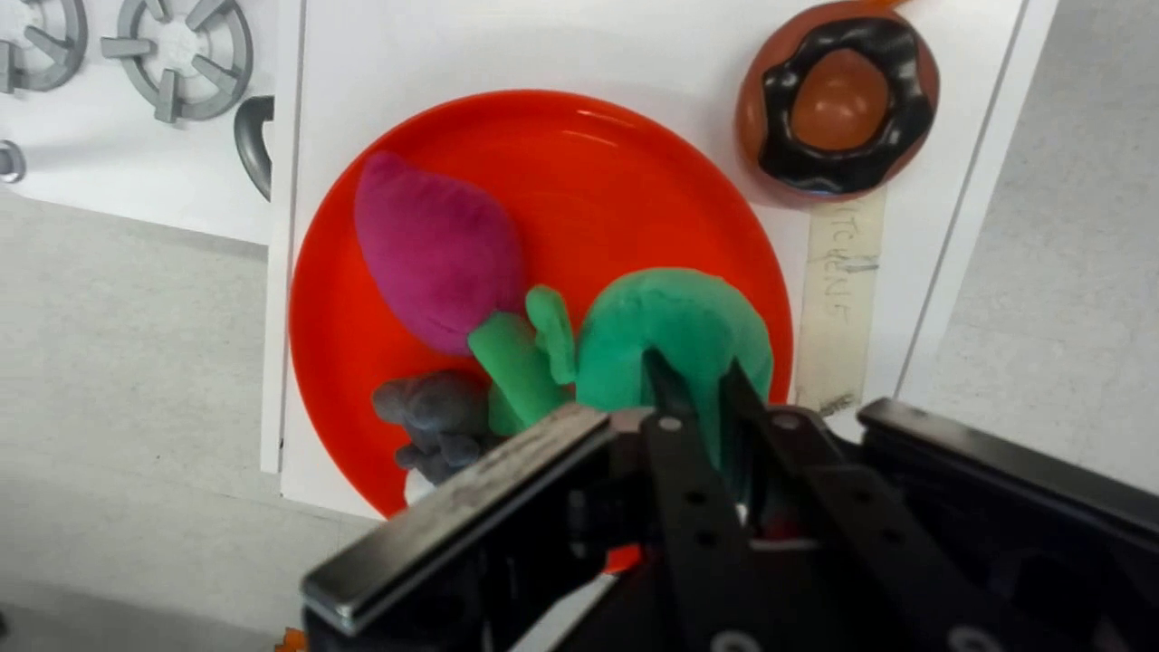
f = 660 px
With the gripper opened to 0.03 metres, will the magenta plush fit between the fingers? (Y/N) N.
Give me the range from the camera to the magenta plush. 0.210 metres.
